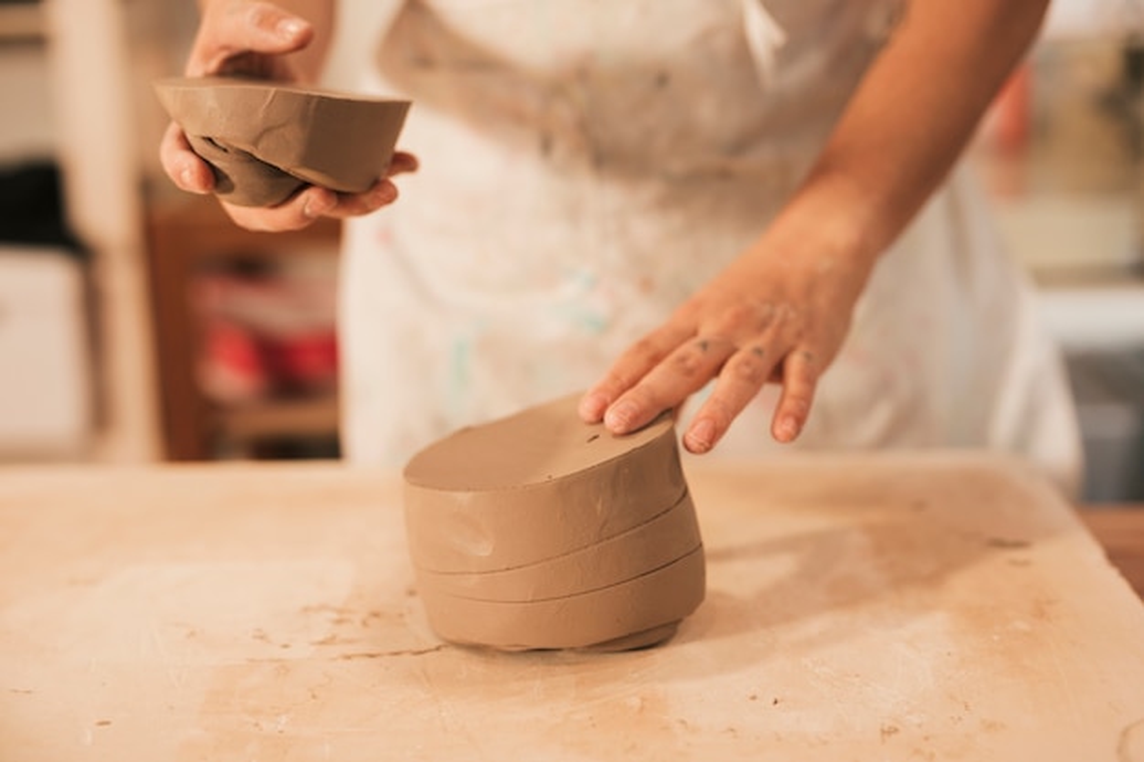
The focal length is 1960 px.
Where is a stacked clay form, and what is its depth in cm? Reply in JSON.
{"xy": [554, 532], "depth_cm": 105.3}
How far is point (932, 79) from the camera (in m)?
1.253
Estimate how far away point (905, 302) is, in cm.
147.5
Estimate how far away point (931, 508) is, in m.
1.273
